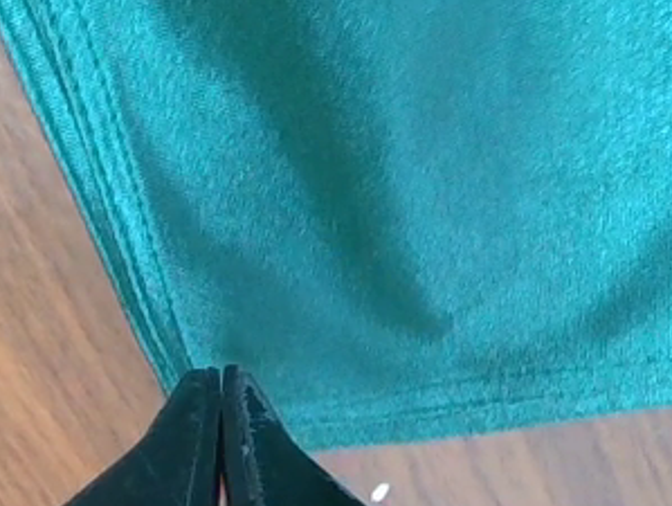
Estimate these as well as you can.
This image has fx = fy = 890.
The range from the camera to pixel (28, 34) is 5.2 in.
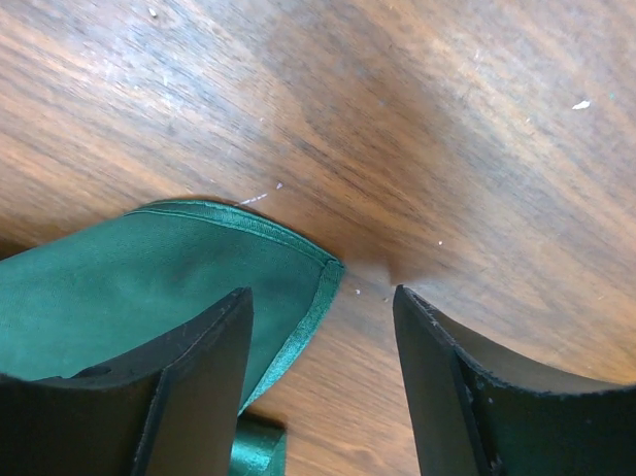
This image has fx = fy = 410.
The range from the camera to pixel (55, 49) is 5.3 in.
